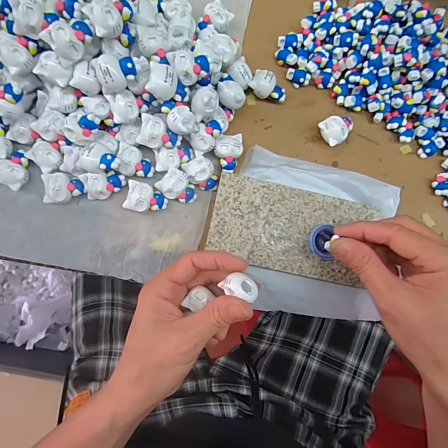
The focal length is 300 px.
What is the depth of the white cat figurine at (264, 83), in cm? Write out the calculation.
Edge pixels: (250, 89), (284, 89)
Real size ≈ 3.1 cm
Apparent size = 284 - 250 = 34 px
Distance from the camera = focal length * real size / apparent size = 300 * 3.1 / 34 = 27.4 cm
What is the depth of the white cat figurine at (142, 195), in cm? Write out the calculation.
Edge pixels: (127, 194), (167, 204)
Real size ≈ 3.6 cm
Apparent size = sqrt((167 - 127)^2 + (204 - 194)^2) = 41 px
Distance from the camera = focal length * real size / apparent size = 300 * 3.6 / 41 = 26.3 cm
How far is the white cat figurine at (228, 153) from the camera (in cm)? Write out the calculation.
Edge pixels: (228, 135), (228, 172)
Real size ≈ 3.3 cm
Apparent size = 172 - 135 = 37 px
Distance from the camera = focal length * real size / apparent size = 300 * 3.3 / 37 = 26.8 cm
